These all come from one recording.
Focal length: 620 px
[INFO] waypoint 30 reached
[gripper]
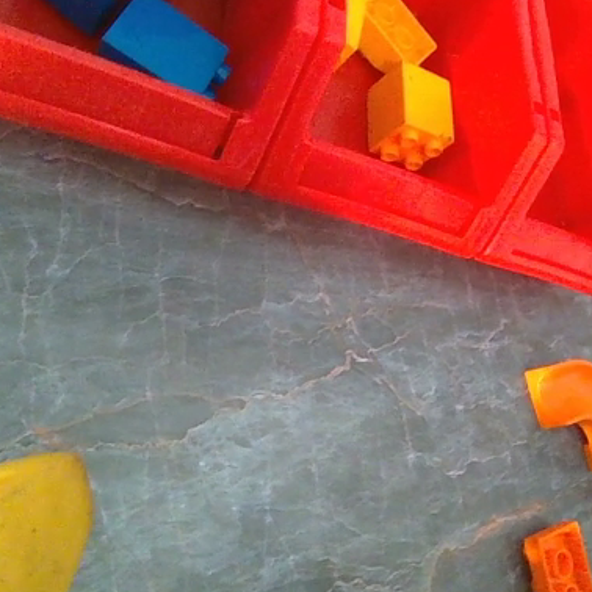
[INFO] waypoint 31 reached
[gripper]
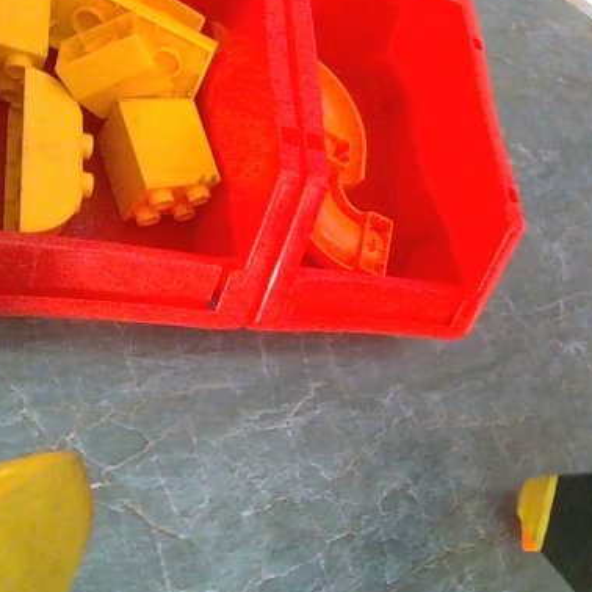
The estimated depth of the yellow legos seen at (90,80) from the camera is 221 millimeters.
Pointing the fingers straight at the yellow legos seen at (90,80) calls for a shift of 108 millimeters left and 32 millimeters up.
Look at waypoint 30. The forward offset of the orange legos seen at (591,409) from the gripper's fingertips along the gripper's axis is 201 millimeters.
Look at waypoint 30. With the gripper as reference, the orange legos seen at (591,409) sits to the right.
